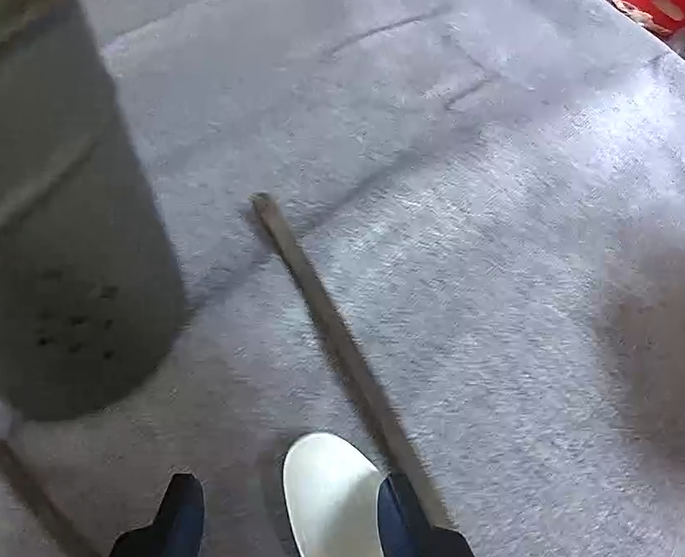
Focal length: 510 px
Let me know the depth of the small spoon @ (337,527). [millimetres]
Looks like 116 mm.
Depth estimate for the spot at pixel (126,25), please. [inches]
Estimated at 10.5 in.
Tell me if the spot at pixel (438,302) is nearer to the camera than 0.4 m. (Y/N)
Y
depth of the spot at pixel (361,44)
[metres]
I'd say 0.255 m.
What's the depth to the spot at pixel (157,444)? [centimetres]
Looks like 12.9 cm.
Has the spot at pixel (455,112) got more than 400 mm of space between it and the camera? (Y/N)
N
